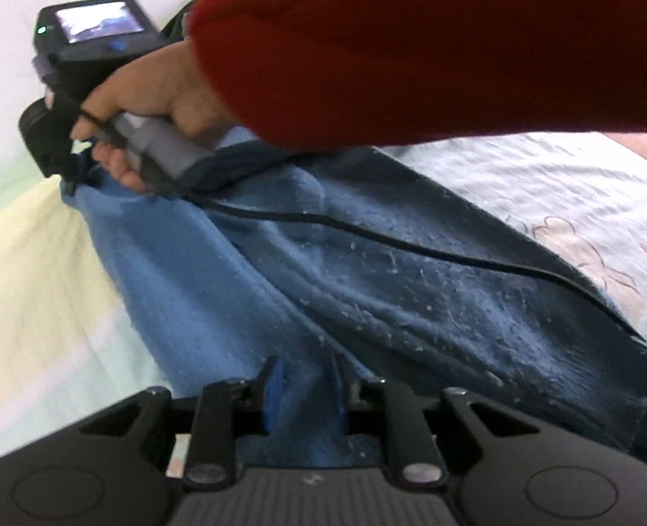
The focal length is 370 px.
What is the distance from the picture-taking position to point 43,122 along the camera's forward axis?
17.9 centimetres

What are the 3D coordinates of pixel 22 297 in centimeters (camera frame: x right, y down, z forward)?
(-24.3, 2.6, 22.0)

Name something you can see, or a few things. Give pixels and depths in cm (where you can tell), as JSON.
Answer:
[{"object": "bed", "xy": [11, 295], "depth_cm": 22.3}, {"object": "red sleeve", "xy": [453, 39]}, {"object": "blue fleece garment", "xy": [355, 295]}]

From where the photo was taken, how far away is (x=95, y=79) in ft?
0.524

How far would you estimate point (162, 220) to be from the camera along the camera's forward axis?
221 mm

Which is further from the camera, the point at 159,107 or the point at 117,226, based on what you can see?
the point at 117,226

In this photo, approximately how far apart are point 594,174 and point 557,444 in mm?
328

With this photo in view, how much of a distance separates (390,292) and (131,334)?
152 millimetres

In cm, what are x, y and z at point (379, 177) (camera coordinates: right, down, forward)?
(4.0, -6.0, 25.3)

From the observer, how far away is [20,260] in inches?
10.00

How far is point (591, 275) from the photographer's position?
19.6 centimetres

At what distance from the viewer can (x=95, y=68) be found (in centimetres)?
15.4

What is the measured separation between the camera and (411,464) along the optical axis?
6.1cm

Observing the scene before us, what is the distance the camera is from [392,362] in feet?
0.524

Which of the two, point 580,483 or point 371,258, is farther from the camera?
point 371,258

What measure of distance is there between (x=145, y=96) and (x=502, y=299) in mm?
215

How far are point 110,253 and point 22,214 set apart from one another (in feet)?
0.760

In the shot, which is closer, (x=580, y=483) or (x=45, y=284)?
(x=580, y=483)
